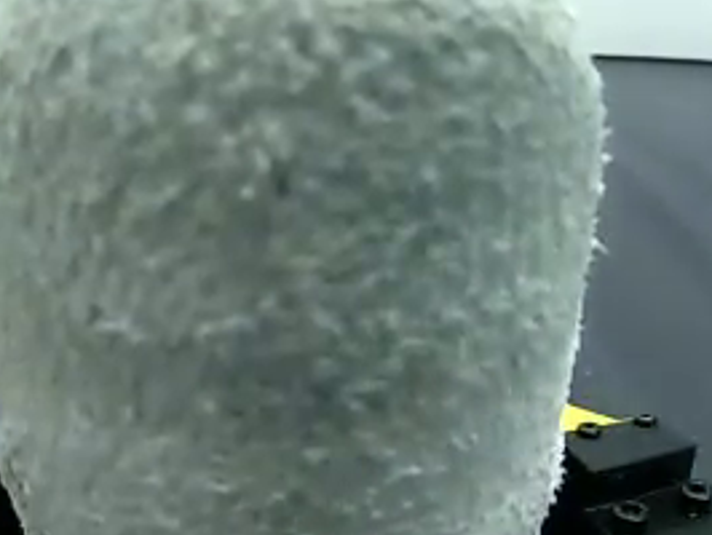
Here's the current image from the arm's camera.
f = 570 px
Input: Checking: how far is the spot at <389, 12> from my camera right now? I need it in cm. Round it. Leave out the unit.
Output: 4
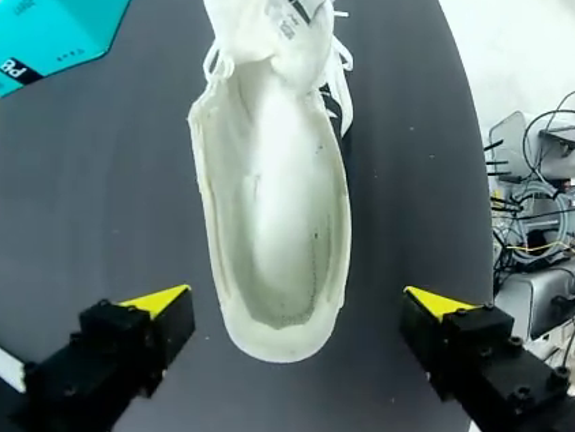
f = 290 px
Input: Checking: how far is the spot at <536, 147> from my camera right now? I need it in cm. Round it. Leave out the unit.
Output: 63
